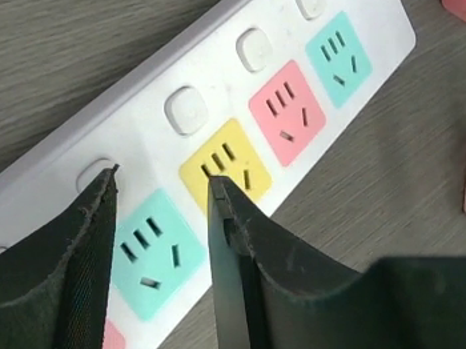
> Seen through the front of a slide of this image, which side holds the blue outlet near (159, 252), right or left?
Left
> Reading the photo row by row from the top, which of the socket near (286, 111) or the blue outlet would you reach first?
The socket
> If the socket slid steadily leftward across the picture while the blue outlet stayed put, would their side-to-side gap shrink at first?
Yes
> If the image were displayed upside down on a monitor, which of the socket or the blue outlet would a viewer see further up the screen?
The blue outlet
